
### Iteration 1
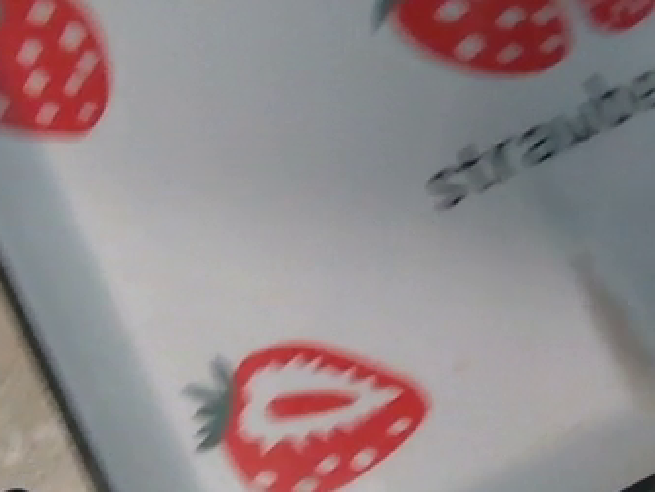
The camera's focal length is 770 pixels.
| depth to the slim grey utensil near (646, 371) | 0.219 m |
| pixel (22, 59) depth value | 0.242 m |

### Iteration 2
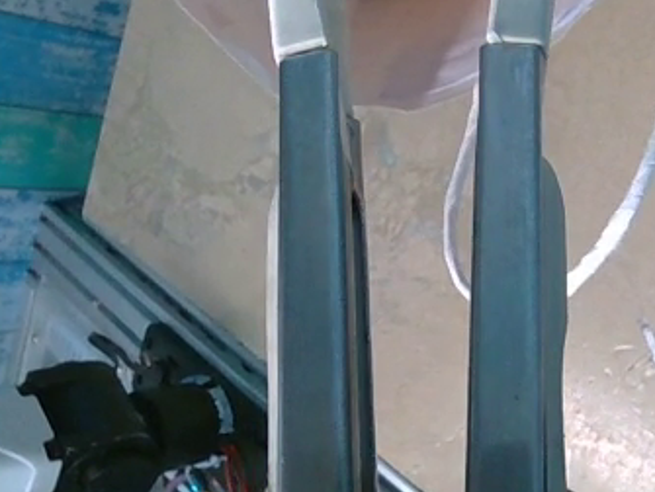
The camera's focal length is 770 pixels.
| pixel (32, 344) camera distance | 0.817 m |
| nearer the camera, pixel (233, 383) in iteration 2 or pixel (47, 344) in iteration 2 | Pixel (233, 383) in iteration 2 |
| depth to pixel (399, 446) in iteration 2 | 0.481 m |

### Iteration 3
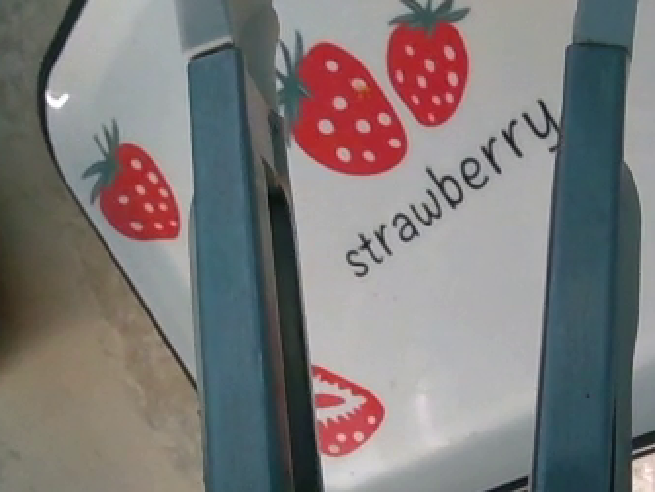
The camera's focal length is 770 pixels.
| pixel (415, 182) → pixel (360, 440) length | 0.126 m |

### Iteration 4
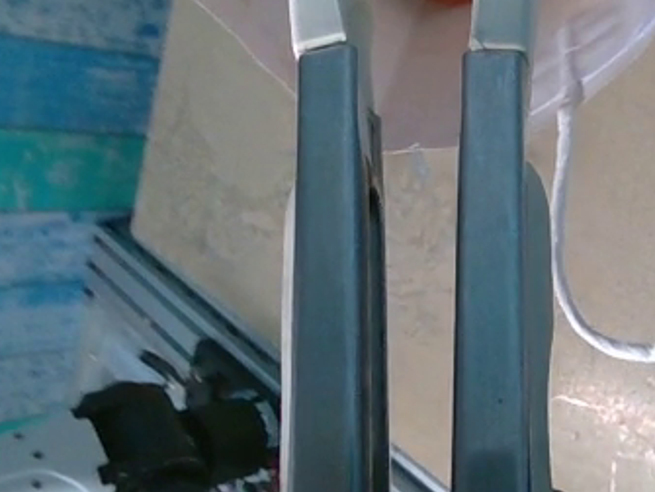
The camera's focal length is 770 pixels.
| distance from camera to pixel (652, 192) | 0.367 m |

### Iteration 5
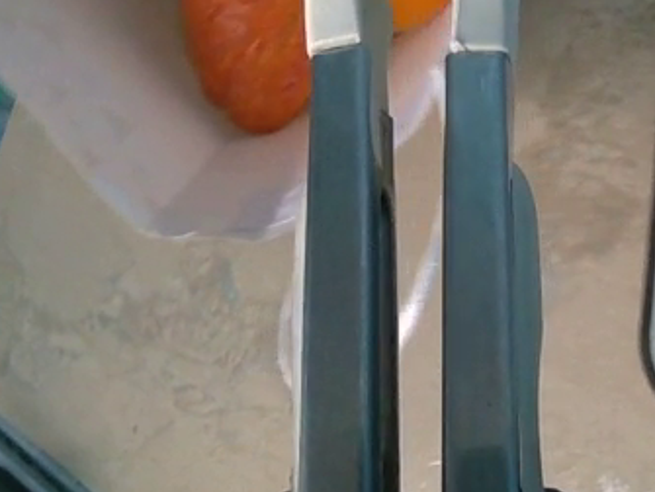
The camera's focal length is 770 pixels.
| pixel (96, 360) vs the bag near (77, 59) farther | Pixel (96, 360) |
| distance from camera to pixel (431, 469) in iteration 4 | 0.483 m |

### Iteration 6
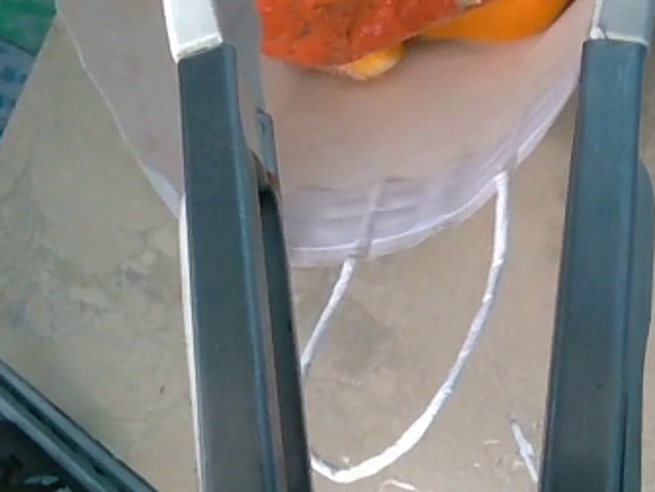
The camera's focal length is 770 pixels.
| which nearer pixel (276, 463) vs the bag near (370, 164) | Pixel (276, 463) |
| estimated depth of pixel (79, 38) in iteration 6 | 0.286 m |
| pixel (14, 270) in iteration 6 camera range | 0.656 m |
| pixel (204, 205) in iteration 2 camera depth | 0.619 m |
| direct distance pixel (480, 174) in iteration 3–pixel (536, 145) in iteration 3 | 0.024 m |
